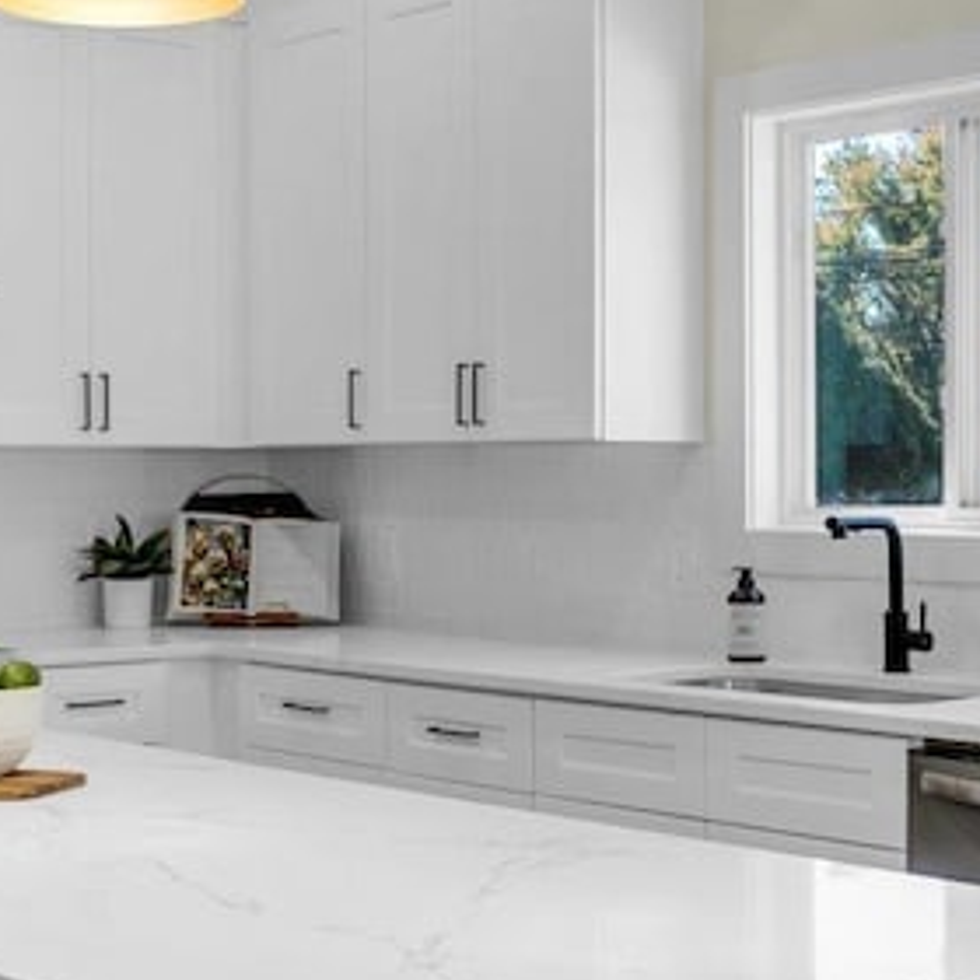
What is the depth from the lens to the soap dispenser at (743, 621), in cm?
478.5
